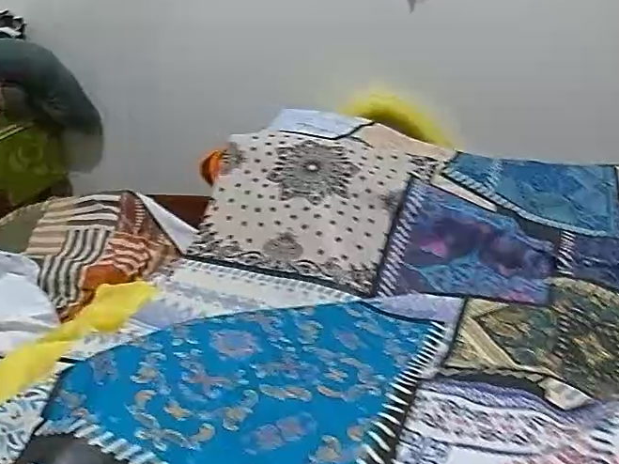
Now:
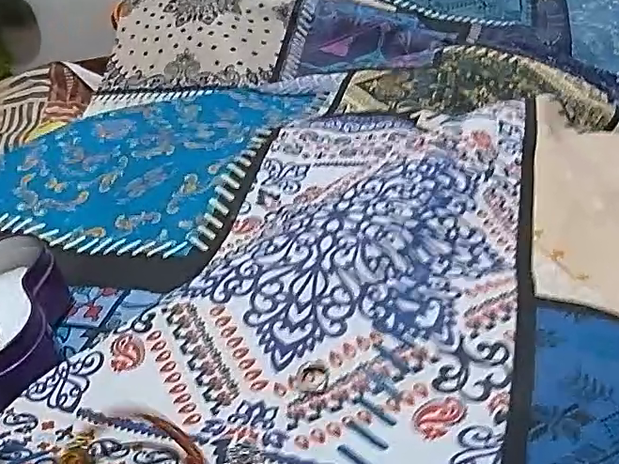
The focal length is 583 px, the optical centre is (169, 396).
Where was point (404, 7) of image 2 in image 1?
[502, 206]
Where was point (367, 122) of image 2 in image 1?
[503, 394]
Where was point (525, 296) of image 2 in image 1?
out of view
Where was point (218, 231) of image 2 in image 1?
out of view
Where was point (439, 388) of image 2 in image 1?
out of view
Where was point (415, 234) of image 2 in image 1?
out of view
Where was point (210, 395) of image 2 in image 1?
out of view
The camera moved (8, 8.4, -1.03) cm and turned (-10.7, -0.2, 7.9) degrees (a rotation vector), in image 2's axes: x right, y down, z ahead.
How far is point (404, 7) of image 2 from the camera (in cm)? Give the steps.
Match in image 1: (502, 206)
Lens distortion: too large to triangulate
Estimated depth ≈ 55.7 cm
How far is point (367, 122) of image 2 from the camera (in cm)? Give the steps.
Match in image 1: (503, 394)
Lens distortion: too large to triangulate
Estimated depth ≈ 32.2 cm
